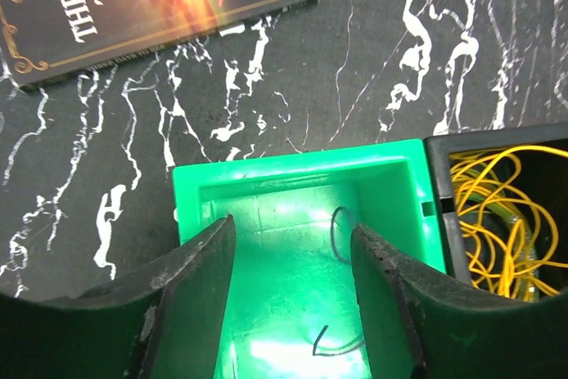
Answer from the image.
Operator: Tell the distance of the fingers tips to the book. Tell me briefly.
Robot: From the fingertips, the distance to the book comes to 200mm.
